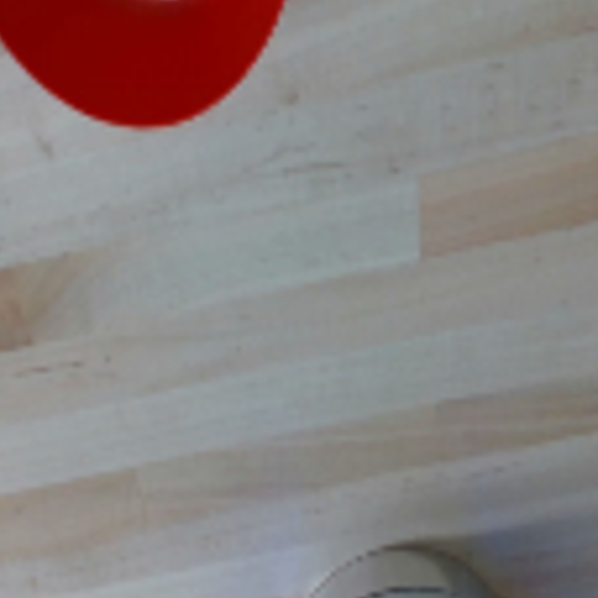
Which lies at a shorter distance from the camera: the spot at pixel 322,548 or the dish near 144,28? The dish near 144,28 is the nearer one.
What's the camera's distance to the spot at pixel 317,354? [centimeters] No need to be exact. Approximately 32 centimeters.
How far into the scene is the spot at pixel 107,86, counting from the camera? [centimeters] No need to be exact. Depth: 23 centimeters.
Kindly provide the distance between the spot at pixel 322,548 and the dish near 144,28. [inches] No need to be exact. Estimated: 9 inches.
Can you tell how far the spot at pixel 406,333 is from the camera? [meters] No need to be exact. Approximately 0.32 meters.
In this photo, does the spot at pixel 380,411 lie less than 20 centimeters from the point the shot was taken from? no
